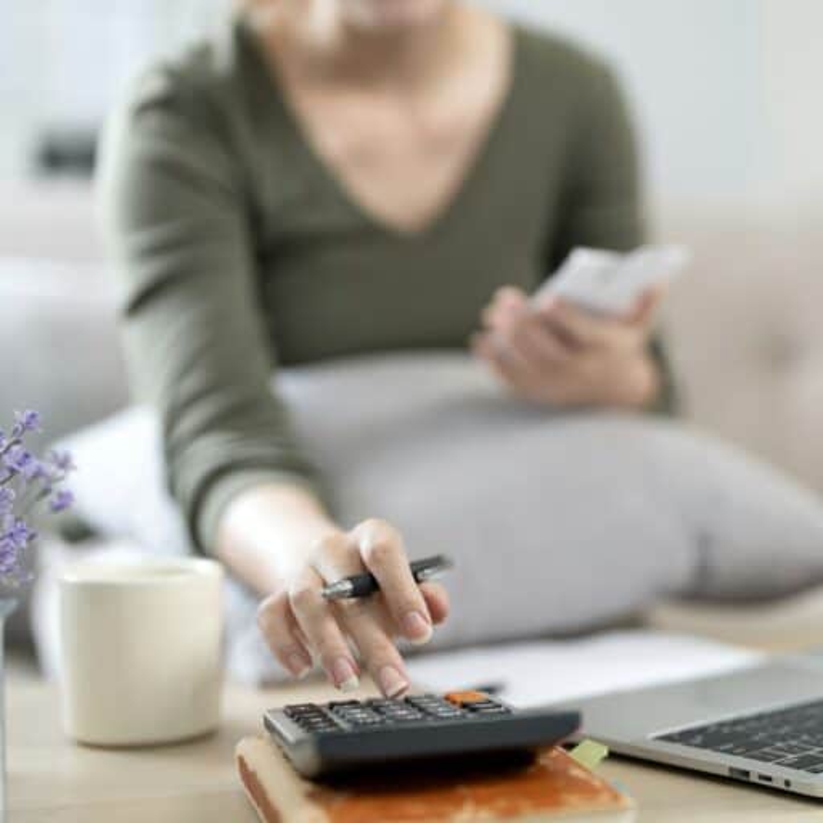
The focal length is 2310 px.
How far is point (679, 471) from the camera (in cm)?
149.6
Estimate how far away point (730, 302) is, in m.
1.961
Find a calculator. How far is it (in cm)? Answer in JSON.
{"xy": [409, 730], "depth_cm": 90.8}
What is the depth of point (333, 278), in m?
1.620
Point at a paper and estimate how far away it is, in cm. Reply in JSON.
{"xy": [577, 664], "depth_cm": 133.2}
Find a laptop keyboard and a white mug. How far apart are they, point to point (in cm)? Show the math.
Laptop keyboard: pixel (782, 735), depth ≈ 105.8 cm
White mug: pixel (140, 650), depth ≈ 108.4 cm
Offset across the image ≈ 30.1 cm
Depth offset = 108.4 - 105.8 = 2.6 cm
Distance = √(offset across the image² + depth offset²) = √(30.1² + 2.6²) = 30.2 cm
